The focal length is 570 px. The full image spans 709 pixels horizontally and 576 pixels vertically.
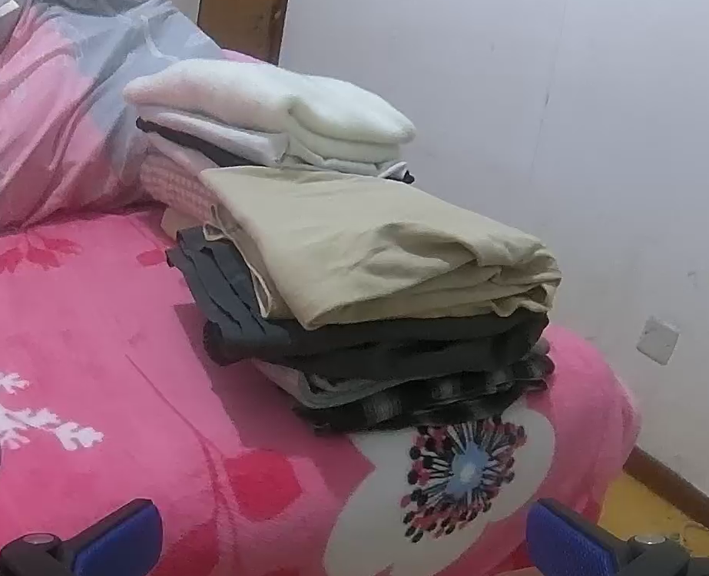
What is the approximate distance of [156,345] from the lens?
0.441m

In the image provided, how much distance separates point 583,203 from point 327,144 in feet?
2.963

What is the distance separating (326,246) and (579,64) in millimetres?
1133

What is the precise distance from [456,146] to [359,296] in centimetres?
129.4

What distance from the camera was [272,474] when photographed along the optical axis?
338 mm

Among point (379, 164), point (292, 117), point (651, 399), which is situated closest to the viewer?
point (292, 117)

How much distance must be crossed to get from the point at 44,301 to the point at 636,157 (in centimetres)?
115.7

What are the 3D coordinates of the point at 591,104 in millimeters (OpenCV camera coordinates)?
(537, -433, 1201)

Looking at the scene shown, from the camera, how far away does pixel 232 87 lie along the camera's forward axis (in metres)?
0.521

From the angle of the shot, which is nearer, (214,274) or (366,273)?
(366,273)

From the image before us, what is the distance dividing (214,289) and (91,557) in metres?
0.310

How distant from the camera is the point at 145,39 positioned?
79.6cm

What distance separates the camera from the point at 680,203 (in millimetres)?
1081

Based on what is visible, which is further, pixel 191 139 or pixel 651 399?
pixel 651 399

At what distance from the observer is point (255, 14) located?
7.046ft

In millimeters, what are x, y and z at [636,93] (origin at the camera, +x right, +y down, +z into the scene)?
(611, -445, 1113)

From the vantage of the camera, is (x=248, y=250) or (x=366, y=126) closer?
(x=248, y=250)

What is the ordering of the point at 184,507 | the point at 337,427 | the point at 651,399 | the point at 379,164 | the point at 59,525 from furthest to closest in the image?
the point at 651,399 > the point at 379,164 > the point at 337,427 > the point at 184,507 > the point at 59,525

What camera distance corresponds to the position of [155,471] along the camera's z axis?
308 millimetres

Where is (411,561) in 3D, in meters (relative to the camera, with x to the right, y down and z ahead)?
(0.046, 0.212, 0.415)

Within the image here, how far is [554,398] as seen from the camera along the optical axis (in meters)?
0.496

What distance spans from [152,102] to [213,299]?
35.9cm

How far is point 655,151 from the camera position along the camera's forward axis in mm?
1105
